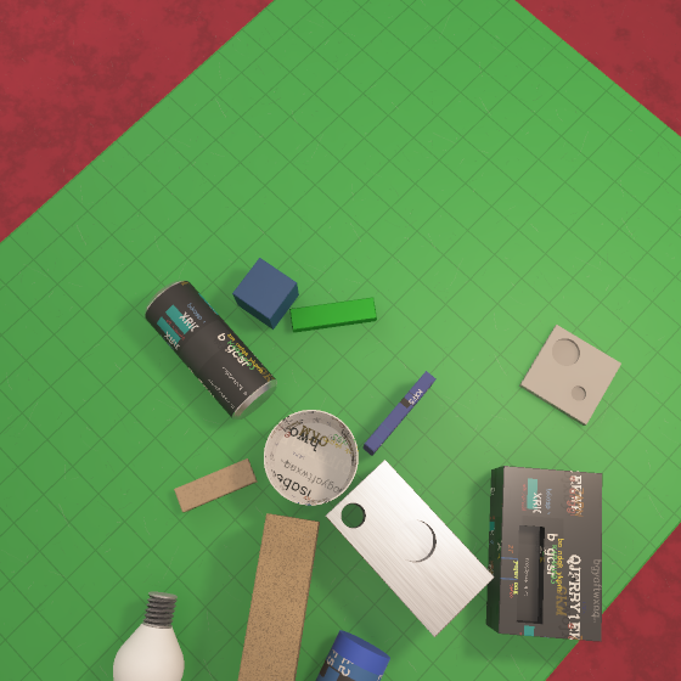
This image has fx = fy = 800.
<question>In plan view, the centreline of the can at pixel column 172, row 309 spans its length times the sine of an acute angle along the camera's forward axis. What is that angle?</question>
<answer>48 degrees</answer>
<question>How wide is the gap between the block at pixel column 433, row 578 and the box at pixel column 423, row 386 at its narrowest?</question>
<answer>0.4 in</answer>
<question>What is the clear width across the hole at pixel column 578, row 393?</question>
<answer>0.6 in</answer>
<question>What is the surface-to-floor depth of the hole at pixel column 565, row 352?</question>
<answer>0.2 in</answer>
